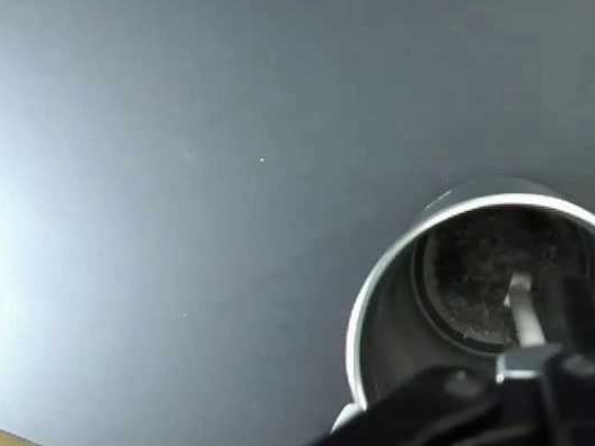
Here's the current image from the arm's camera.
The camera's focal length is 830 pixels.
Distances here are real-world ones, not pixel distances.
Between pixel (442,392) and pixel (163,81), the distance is 37.6 cm.
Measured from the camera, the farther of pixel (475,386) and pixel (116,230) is pixel (116,230).
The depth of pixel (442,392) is 11.6 cm.
